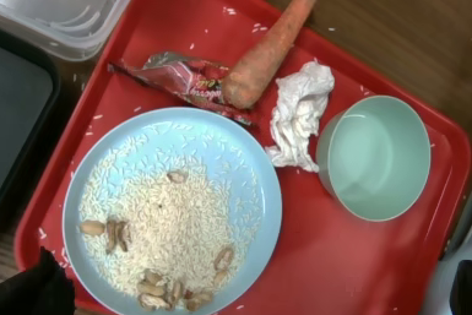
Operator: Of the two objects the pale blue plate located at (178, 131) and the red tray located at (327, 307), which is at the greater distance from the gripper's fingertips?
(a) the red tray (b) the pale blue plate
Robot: (a)
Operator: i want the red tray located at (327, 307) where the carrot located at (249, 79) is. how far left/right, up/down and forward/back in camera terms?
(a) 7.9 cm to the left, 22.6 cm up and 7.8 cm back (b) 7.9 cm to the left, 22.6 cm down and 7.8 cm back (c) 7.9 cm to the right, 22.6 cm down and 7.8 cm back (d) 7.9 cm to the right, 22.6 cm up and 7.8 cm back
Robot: (a)
